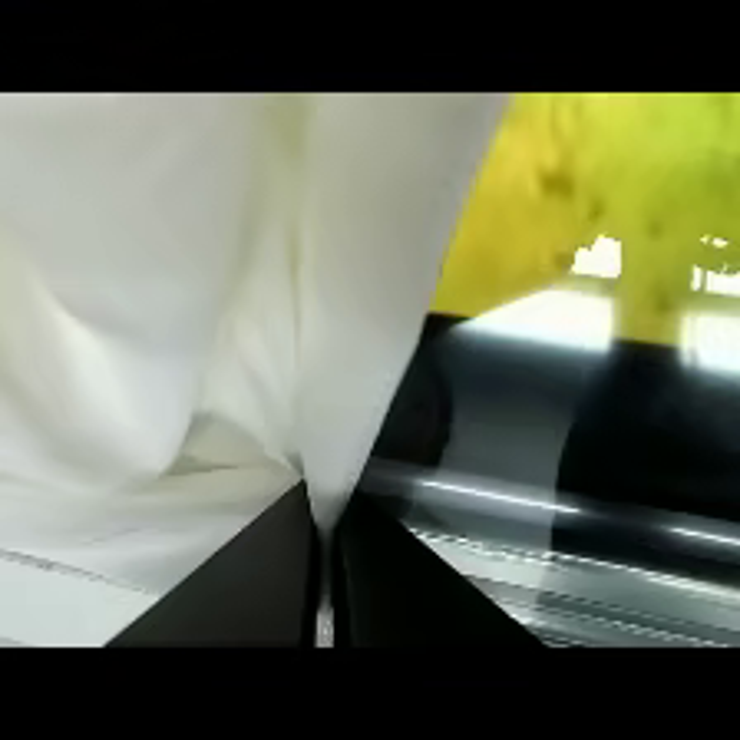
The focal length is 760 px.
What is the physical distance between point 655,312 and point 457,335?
3.6cm

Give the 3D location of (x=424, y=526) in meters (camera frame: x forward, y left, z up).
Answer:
(0.188, -0.026, -0.029)

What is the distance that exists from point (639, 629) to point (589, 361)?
0.284ft

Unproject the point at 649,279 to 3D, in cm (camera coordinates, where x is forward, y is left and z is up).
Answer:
(13.0, -5.6, 2.3)

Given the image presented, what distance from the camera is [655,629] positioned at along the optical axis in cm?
19.1

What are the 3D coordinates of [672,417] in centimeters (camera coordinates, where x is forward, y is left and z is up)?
(14.8, -6.8, -0.1)

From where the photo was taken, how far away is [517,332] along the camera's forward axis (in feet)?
0.474

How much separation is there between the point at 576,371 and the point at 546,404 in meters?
0.010

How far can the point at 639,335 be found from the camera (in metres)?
0.138

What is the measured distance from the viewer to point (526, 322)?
143 mm

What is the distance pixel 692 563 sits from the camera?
17.4 cm

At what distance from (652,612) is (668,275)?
97mm

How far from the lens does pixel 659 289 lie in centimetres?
13.0

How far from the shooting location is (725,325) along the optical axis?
0.132 metres

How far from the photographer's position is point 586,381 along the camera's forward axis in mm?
148

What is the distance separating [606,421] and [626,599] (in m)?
0.059

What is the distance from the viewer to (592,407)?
0.497 feet

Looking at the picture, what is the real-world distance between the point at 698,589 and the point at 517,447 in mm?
59
